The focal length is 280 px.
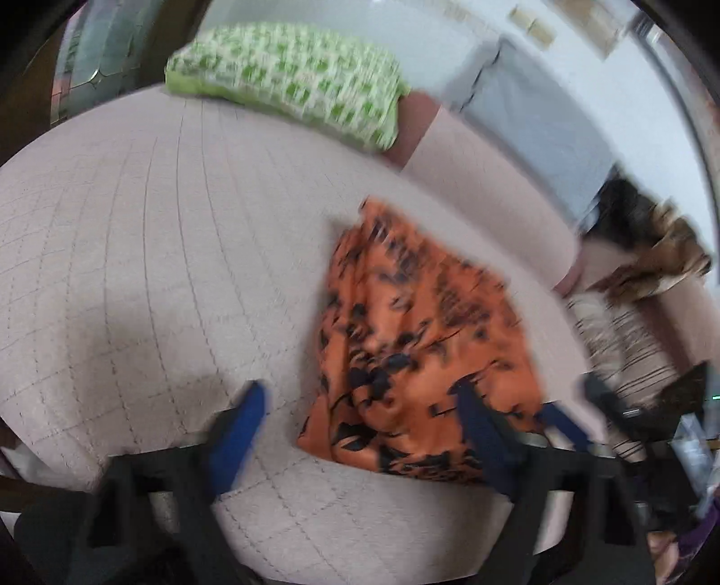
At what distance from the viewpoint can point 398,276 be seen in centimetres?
24.2

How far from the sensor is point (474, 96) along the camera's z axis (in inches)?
22.21

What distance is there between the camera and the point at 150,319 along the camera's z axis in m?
0.143

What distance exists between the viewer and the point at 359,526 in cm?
13.2

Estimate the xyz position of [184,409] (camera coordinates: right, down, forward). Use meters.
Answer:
(-0.098, 0.058, 0.127)

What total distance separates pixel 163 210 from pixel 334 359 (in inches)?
7.61

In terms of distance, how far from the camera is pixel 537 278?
2.181ft

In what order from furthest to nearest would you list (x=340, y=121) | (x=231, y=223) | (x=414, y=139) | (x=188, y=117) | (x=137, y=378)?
(x=414, y=139), (x=340, y=121), (x=188, y=117), (x=231, y=223), (x=137, y=378)

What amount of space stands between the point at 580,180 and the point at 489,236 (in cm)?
42.2

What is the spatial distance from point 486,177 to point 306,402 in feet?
2.155

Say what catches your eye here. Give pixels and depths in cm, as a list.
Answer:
- green-and-white checked pillow (287, 86): 37.0 cm
- grey cushion (530, 126): 54.9 cm
- pale quilted couch seat (157, 270): 16.1 cm

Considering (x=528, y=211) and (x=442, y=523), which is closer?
(x=442, y=523)

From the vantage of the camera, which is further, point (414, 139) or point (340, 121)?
point (414, 139)

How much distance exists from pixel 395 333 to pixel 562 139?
860mm

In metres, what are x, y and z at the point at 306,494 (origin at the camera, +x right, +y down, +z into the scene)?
(-0.030, 0.108, 0.133)

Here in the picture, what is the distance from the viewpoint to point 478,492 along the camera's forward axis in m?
0.188

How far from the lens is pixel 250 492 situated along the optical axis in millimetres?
118

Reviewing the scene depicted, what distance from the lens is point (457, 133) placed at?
556 mm
